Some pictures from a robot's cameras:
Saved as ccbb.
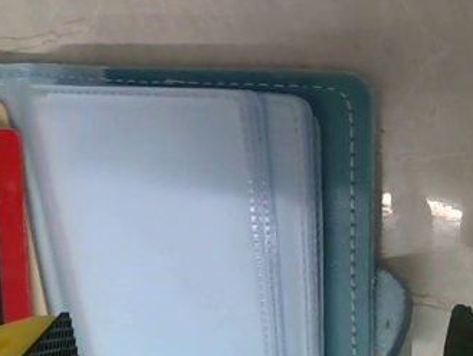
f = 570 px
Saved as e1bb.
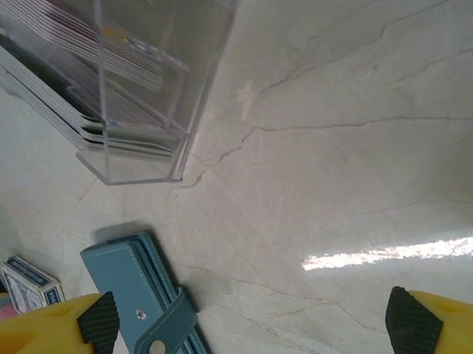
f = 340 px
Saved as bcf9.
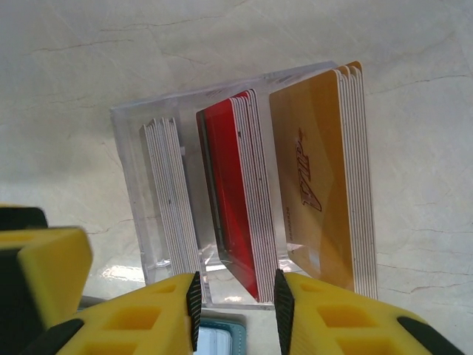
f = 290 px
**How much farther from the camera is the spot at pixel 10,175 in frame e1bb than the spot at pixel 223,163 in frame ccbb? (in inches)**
7.7 inches.

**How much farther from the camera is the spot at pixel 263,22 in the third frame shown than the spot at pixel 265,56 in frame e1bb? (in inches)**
1.3 inches.

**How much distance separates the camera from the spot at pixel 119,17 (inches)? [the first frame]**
4.8 inches.

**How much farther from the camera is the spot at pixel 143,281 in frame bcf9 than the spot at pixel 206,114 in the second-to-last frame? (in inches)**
1.6 inches.

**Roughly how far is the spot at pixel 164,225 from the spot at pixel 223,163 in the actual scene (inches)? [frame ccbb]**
0.9 inches.

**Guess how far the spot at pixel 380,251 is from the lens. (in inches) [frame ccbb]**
4.7 inches.

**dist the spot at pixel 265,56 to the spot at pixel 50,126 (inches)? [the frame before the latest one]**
7.3 inches.

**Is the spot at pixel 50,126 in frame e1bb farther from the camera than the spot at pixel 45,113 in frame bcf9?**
Yes.

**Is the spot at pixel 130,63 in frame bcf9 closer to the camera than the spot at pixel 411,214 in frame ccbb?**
No.

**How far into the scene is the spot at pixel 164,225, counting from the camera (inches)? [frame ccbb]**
5.4 inches.

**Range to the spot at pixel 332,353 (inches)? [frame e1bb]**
6.3 inches.

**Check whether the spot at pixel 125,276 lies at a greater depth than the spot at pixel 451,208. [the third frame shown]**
Yes.

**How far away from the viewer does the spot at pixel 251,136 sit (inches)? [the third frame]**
4.4 inches.

